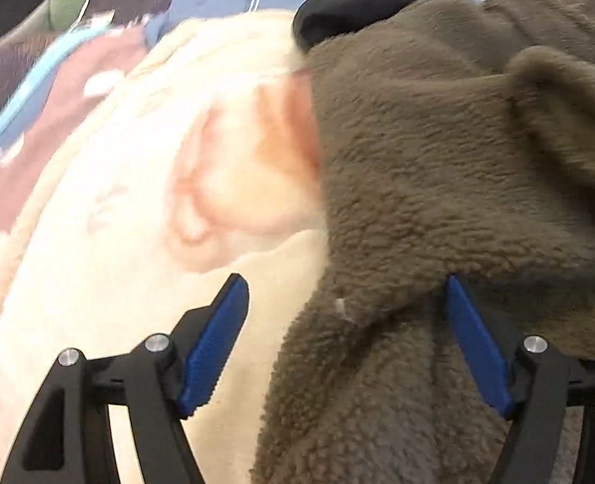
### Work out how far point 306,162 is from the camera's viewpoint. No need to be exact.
~9 inches

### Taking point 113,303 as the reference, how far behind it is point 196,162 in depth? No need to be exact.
~2 inches

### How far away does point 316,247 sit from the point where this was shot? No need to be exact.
~8 inches

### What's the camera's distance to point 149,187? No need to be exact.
~9 inches

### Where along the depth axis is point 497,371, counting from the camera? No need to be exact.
~3 inches

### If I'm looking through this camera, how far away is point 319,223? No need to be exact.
~8 inches

